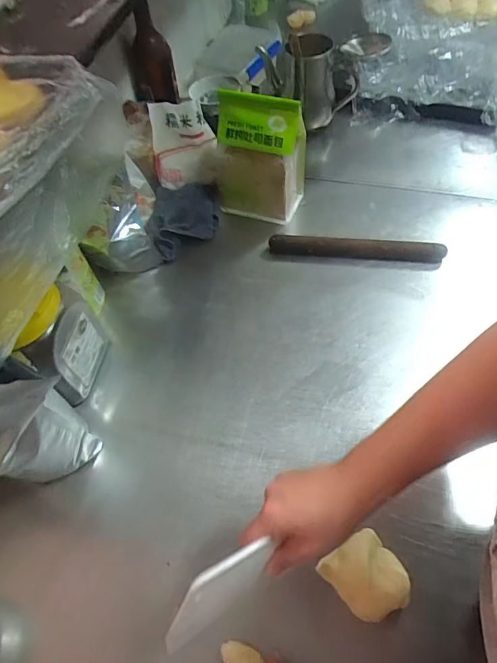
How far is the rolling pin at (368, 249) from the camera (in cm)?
77.1
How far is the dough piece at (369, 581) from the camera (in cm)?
49.4
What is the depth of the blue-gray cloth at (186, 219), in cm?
82.9
